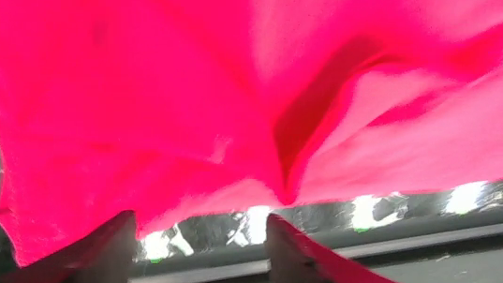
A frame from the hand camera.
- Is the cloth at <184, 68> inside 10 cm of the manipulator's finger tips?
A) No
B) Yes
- B) Yes
